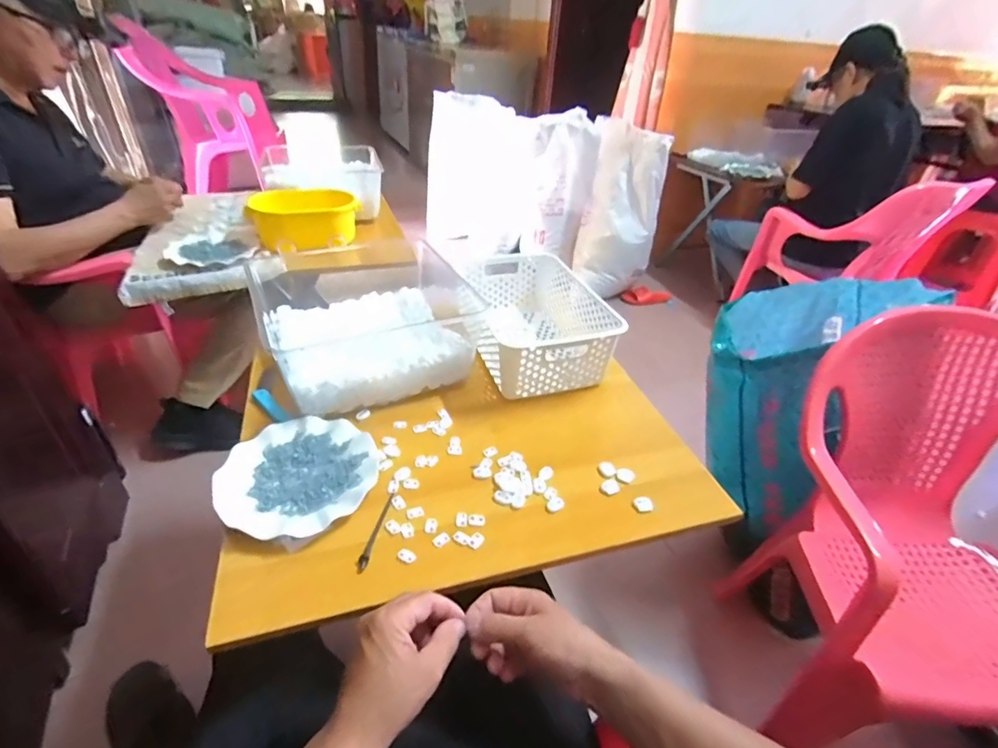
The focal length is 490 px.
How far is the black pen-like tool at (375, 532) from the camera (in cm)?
55.8
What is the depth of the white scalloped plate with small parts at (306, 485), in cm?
60.2
